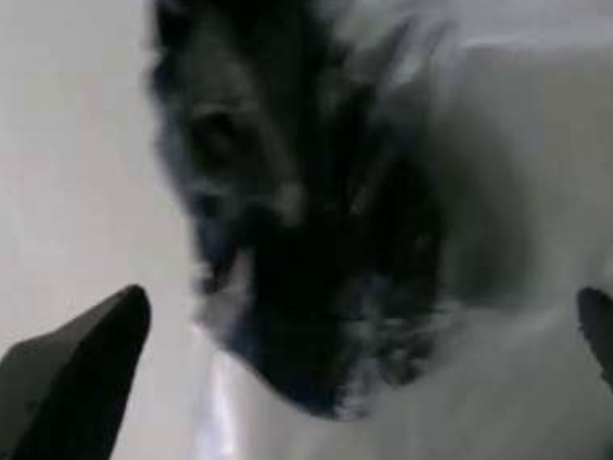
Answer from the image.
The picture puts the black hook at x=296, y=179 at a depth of 13.0 centimetres.
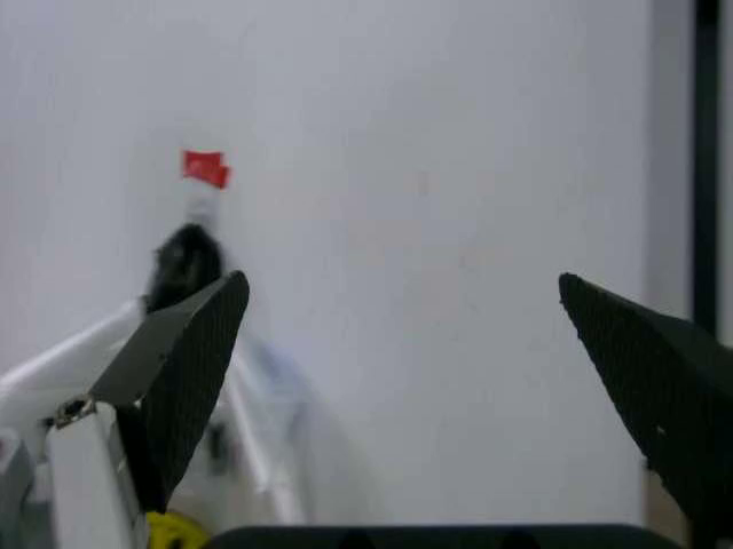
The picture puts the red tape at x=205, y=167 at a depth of 44.3 centimetres.
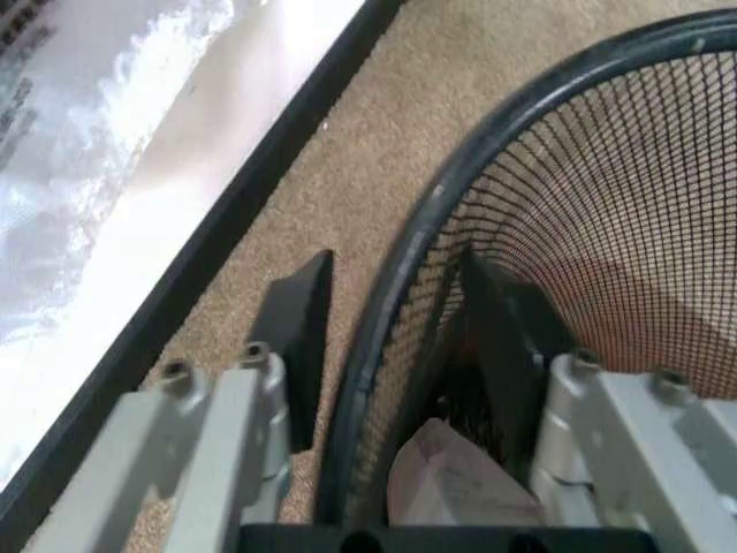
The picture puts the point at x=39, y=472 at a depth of 27.3 centimetres.
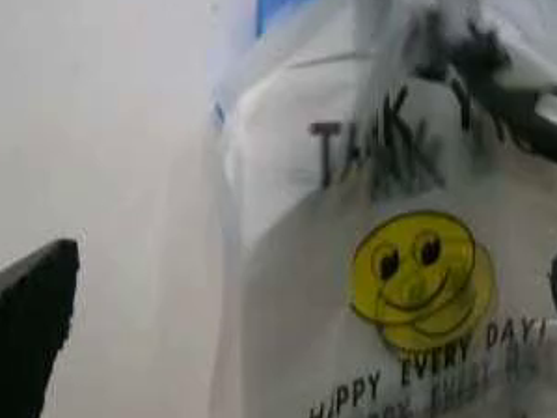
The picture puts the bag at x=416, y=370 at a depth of 43.9 centimetres.
